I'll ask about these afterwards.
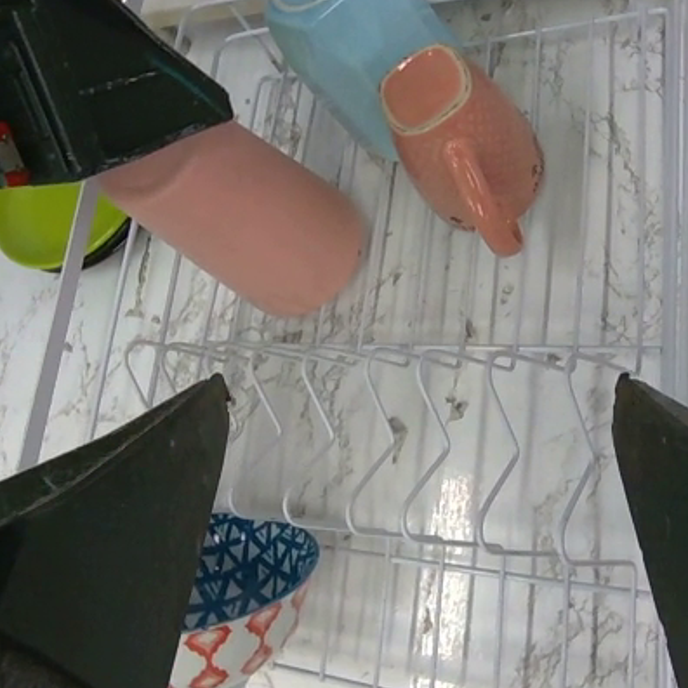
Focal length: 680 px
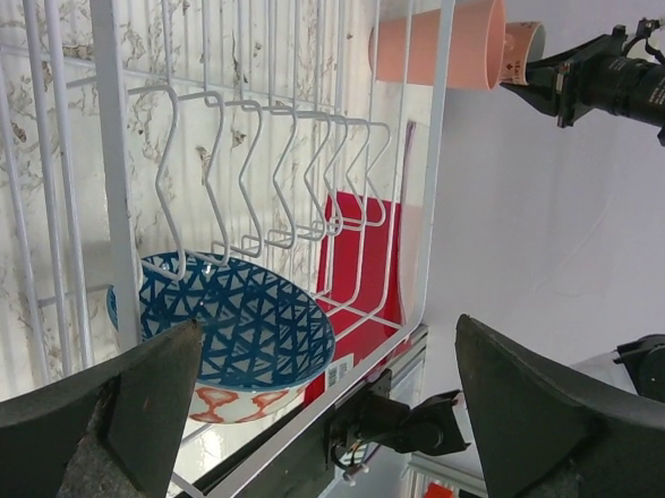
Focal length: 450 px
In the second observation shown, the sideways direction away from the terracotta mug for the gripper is left.
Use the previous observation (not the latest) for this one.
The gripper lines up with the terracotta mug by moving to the right.
